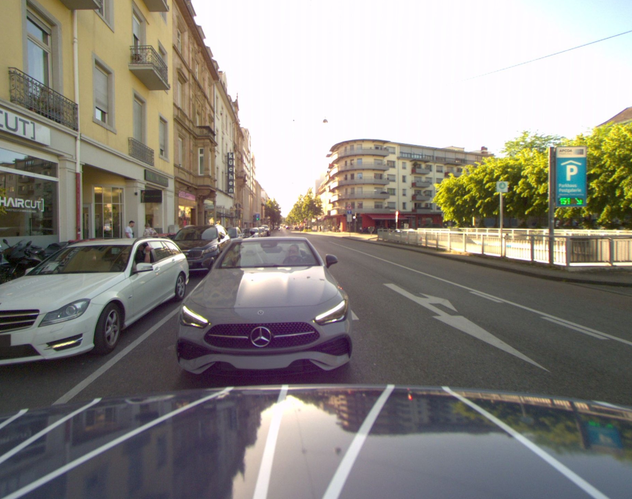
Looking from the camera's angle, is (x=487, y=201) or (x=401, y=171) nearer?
(x=487, y=201)

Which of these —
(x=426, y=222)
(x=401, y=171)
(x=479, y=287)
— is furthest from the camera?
(x=426, y=222)

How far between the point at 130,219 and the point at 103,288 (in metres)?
11.1

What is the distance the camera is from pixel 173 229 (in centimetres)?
1730

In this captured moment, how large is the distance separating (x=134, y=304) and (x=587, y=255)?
12556 millimetres

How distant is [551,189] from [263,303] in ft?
38.0

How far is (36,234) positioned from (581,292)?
1618 cm

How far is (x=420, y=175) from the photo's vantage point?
68.4 meters

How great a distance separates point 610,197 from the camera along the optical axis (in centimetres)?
2063

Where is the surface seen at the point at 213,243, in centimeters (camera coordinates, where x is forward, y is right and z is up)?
(1016, -347, 21)

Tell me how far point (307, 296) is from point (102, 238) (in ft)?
42.3

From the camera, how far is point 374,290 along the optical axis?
26.7ft

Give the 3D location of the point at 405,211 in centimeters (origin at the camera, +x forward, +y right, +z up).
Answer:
(6519, 1768, 779)

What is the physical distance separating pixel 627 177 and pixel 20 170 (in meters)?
30.2

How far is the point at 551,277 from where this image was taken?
10324 mm

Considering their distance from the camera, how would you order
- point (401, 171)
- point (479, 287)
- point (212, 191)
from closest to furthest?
1. point (479, 287)
2. point (212, 191)
3. point (401, 171)

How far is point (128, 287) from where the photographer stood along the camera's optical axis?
14.6 feet

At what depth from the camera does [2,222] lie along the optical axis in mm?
10025

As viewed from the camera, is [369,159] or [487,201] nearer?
[487,201]

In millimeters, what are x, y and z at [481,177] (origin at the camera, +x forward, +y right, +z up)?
(30886, 15387, 6917)

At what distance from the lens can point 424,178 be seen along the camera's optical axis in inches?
2716

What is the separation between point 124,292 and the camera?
430cm

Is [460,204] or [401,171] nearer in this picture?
[460,204]
